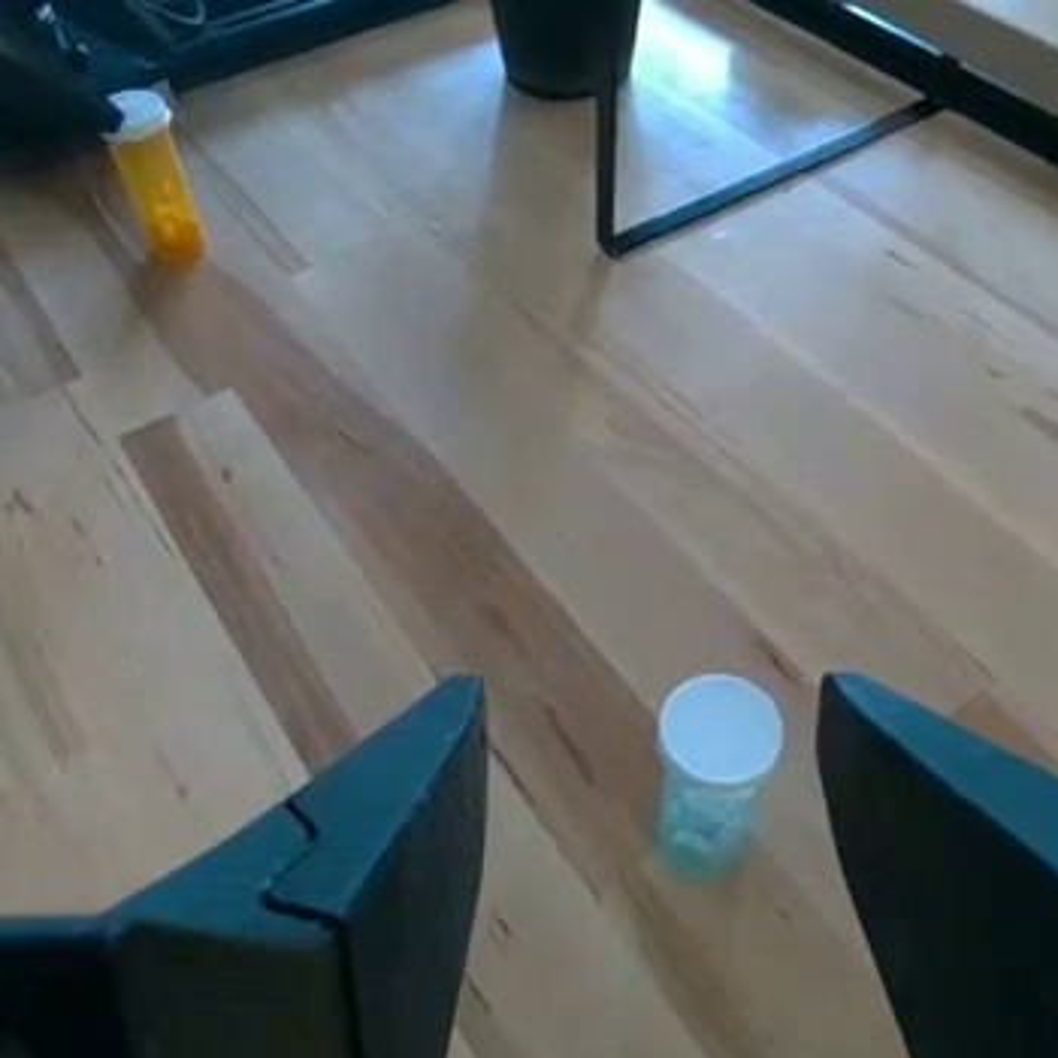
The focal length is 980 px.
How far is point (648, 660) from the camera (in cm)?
29.1
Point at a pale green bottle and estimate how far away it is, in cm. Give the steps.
Location: (714, 769)
Edges: (663, 776), (772, 776)
Span in the image = 772 - 663 = 109 px
Real span ≈ 2.3 cm
Distance = focal length × real span / span in the image = 980 × 2.3 / 109 = 20.7 cm
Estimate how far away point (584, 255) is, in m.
0.413
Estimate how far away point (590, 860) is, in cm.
25.4
